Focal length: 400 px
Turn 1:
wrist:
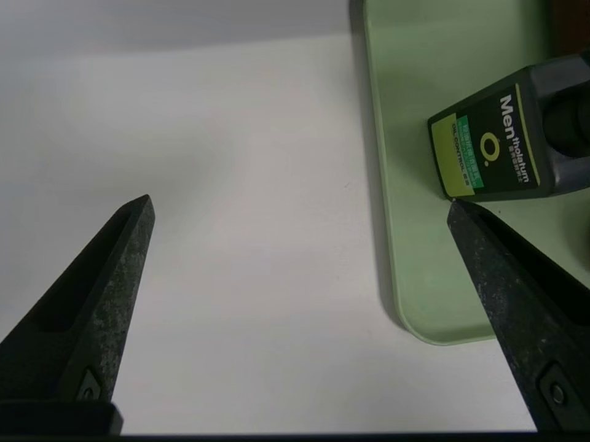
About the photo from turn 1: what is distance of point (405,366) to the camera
28.7 centimeters
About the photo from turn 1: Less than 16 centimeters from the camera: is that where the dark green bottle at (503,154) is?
no
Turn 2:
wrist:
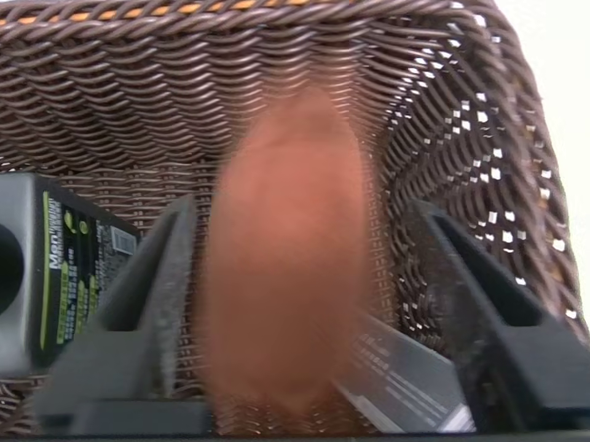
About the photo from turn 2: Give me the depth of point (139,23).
15.0 centimeters
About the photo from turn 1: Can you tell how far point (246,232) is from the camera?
27.3 centimeters
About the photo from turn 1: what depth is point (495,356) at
29.6 centimeters
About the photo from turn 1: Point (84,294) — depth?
8.0 centimeters
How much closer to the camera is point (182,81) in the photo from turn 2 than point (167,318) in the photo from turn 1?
8.6 centimeters
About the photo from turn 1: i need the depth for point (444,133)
26.5 centimeters
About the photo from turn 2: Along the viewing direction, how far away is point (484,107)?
15.4 centimeters
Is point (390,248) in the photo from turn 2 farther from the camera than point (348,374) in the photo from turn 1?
no
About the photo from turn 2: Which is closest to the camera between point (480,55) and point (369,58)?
point (480,55)
